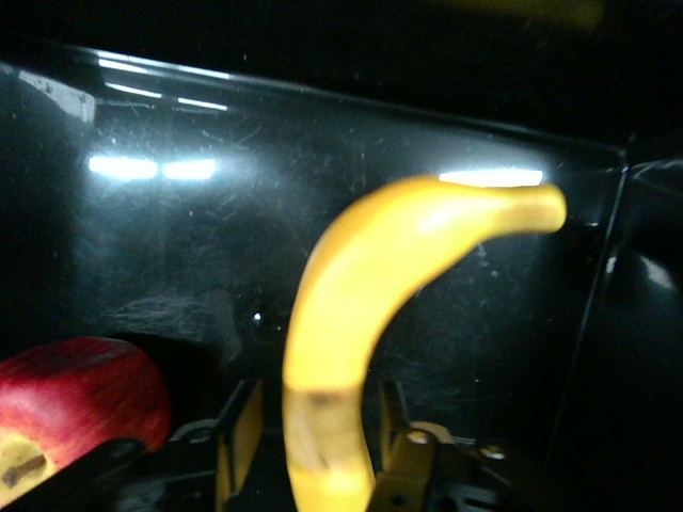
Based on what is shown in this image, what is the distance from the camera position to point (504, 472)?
10.0 cm

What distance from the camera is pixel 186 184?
0.19 metres

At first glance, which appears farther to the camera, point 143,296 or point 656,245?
point 143,296

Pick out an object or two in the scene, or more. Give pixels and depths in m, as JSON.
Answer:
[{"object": "banana", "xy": [362, 289], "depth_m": 0.145}, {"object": "box floor", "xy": [160, 236], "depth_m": 0.192}, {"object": "apple", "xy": [74, 395], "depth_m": 0.143}]

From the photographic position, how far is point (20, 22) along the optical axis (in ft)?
0.55

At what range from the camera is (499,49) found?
124 millimetres

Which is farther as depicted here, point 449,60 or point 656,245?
point 656,245

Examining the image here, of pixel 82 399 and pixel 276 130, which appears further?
pixel 276 130

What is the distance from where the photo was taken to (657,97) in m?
0.14

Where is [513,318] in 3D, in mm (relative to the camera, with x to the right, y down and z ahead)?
(78, 27, 192)

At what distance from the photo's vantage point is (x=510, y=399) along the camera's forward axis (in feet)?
0.65

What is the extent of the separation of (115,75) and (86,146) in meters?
0.04

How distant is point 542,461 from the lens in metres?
0.20

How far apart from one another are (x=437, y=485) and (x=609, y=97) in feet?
0.45

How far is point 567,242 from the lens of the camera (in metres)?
0.19

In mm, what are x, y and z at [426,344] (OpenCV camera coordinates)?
(38, 39, 194)

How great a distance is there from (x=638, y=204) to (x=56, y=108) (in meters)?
0.26

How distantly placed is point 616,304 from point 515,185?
0.07 meters
